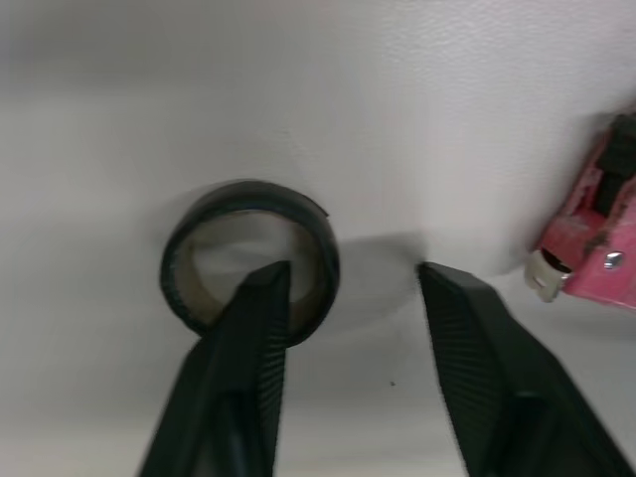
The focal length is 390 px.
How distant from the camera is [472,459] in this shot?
0.070m

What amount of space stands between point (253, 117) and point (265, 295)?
0.036 m

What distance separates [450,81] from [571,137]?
30 millimetres

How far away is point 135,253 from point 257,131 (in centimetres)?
4.3

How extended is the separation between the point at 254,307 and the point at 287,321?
1.7 cm

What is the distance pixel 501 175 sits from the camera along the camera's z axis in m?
0.087

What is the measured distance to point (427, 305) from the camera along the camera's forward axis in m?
0.088

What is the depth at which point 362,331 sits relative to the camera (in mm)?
105

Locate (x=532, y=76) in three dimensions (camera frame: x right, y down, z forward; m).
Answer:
(0.042, -0.033, 0.078)

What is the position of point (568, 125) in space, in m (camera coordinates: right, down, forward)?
(0.053, -0.025, 0.083)

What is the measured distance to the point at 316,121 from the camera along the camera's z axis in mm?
81

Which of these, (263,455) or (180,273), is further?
(180,273)

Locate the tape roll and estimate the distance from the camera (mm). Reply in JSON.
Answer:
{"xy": [247, 192], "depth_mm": 82}

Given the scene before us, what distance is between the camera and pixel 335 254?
8.1 cm

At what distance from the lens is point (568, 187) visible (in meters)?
0.089

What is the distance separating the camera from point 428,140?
0.084 metres
